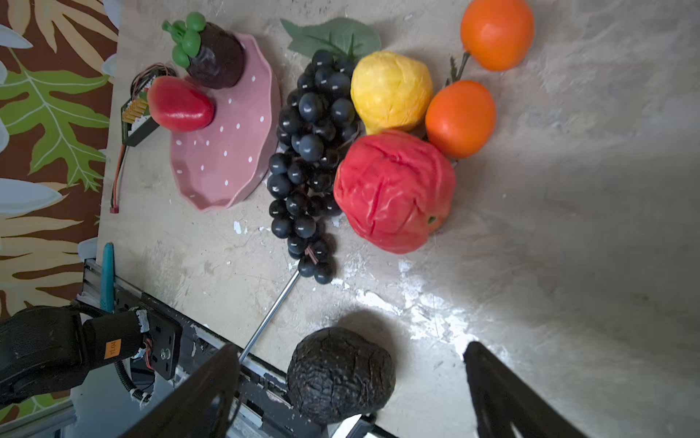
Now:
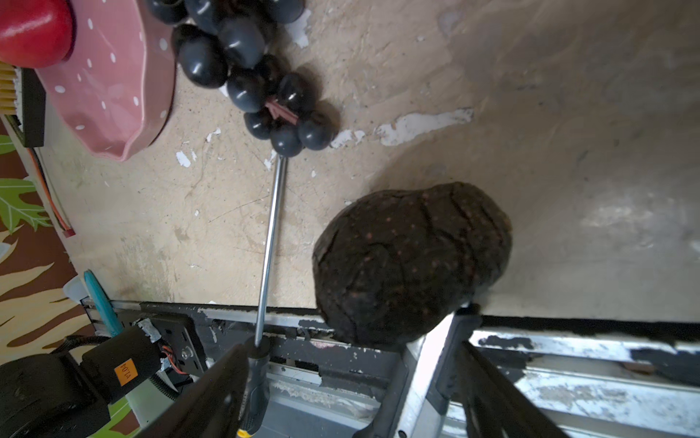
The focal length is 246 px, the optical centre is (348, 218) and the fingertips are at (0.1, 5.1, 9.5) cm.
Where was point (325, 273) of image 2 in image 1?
[298, 369]
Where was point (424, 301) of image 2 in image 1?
[336, 407]
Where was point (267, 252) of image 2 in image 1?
[266, 318]
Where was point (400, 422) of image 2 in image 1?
out of view
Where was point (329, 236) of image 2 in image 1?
[307, 348]
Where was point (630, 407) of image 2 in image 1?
out of view
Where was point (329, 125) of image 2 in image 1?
[332, 275]
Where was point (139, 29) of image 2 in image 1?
[254, 157]
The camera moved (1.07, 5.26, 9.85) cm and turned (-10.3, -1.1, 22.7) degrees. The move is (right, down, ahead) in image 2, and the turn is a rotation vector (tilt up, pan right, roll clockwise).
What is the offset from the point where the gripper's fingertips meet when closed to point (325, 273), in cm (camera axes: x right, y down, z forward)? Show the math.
Same point in image 1: (298, 369)
Lens distortion: small, but non-square pixels can throw off triangulation
Depth ~ 8.8 cm
Right of the camera ~ -0.8 cm
Down from the camera ~ 1.8 cm
From the fingertips = (right, down, depth) - fingertips = (-0.8, 1.8, 8.8) - (0.1, 5.1, 9.5) = (-0.9, -3.3, -0.7) cm
Between the fingers? no
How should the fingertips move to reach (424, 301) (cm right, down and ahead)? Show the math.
Same point in image 1: (336, 407)
Lens distortion: small, but non-square pixels can throw off triangulation
Depth ~ 7.5 cm
Right of the camera = (x - centre x) * depth / focal length = (424 - 348) * 7.5 / 246 = 2.3 cm
Down from the camera = (y - centre y) * depth / focal length = (301 - 218) * 7.5 / 246 = 2.5 cm
From the fingertips = (right, down, depth) - fingertips = (2.3, 2.5, 7.5) - (0.1, 5.1, 9.5) = (2.2, -2.6, -2.0) cm
Between the fingers? no
